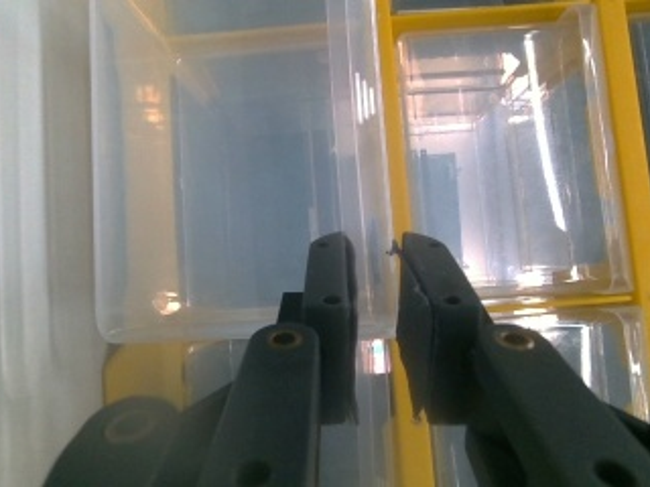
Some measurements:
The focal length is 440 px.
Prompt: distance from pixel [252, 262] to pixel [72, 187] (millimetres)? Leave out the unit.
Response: 65

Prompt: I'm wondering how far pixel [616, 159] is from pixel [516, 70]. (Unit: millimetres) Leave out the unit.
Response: 56

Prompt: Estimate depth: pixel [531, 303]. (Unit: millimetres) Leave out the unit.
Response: 172

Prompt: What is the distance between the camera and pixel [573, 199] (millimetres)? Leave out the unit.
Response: 185

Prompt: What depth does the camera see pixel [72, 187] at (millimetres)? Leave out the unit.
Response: 136

